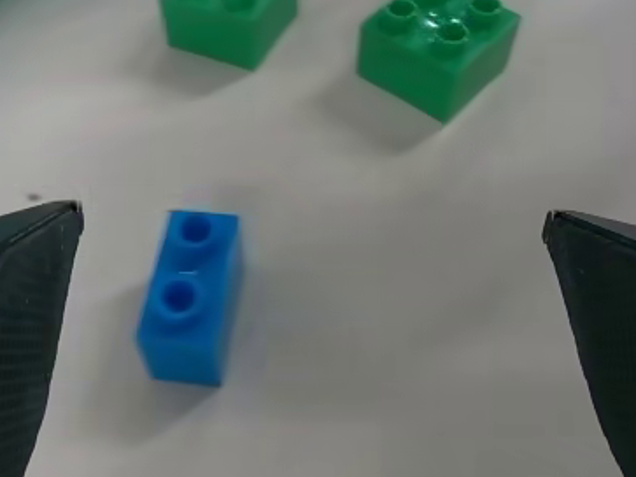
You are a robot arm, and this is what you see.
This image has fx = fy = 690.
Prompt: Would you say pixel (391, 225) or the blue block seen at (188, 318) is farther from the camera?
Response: That's pixel (391, 225).

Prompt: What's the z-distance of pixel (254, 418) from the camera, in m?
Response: About 0.137 m.

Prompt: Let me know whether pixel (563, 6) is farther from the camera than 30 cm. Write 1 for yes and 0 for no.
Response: 0

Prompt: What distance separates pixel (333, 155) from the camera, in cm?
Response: 18.2 cm or so.

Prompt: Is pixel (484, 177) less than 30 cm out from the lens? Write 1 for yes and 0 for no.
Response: 1

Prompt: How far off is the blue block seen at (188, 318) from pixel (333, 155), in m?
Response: My estimate is 0.069 m.

